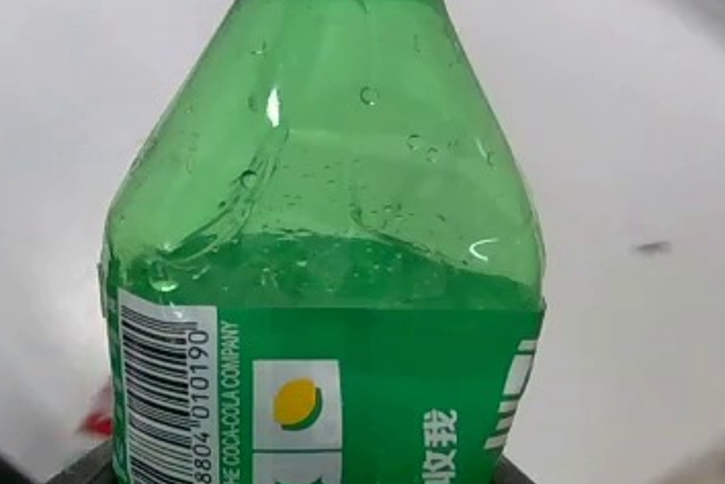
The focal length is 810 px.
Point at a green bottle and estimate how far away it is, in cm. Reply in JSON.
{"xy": [322, 259], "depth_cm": 8.6}
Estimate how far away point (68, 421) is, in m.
0.448
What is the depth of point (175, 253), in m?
0.088
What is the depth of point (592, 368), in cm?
45.3
